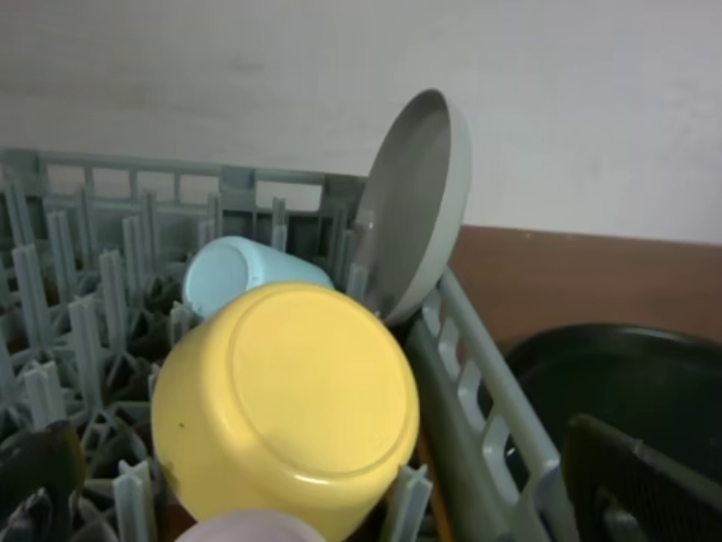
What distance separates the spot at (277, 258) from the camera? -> 29.8 centimetres.
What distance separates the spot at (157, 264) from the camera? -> 42.0 centimetres.
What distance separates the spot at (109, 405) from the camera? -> 28.8 centimetres.
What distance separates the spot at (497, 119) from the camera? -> 60.3 centimetres.
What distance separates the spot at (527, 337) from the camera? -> 45.2 centimetres.
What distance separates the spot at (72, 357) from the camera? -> 32.4 centimetres.
